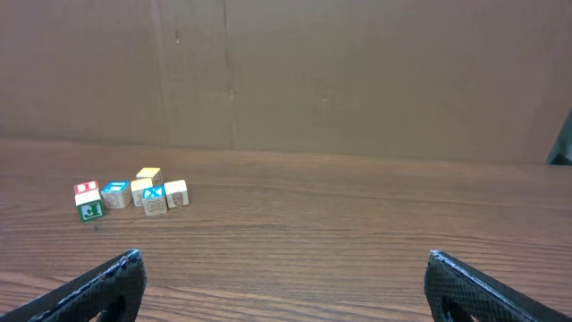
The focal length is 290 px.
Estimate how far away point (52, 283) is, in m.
0.314
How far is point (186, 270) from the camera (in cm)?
33.3
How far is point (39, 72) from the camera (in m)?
0.630
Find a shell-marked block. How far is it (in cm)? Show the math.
Location: (88, 199)
Opposite edges: (86, 192), (93, 218)
Span in pixels = √((93 - 86)² + (218 - 192)²) = 27 px
Physical span ≈ 3.9 cm
Depth = focal length × physical span / span in pixels = 290 × 3.9 / 27 = 41.9 cm
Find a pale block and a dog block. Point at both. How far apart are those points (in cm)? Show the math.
Pale block: at (154, 201), depth ≈ 41.6 cm
Dog block: at (175, 187), depth ≈ 44.1 cm
Offset in the image plane ≈ 2.8 cm
Depth offset = 44.1 - 41.6 = 2.5 cm
Distance = √(offset in the image plane² + depth offset²) = √(2.8² + 2.5²) = 3.8 cm
